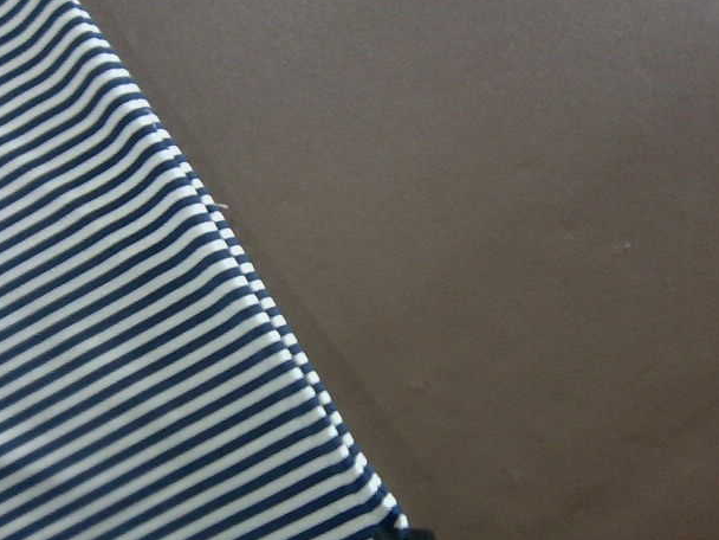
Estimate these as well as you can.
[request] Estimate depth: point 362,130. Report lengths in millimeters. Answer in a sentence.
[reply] The distance from the camera to point 362,130 is 175 millimetres.
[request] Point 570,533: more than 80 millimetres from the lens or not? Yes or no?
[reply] yes
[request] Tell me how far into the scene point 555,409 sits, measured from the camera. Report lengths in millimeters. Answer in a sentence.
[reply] The camera sees point 555,409 at a depth of 161 millimetres.
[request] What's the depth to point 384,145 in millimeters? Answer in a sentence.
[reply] Point 384,145 sits 174 millimetres from the camera.
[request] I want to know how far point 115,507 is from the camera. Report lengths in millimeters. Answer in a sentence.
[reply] From where the picture was taken, point 115,507 is about 154 millimetres away.
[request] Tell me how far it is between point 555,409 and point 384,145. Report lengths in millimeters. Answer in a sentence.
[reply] The direct distance between point 555,409 and point 384,145 works out to 95 millimetres.
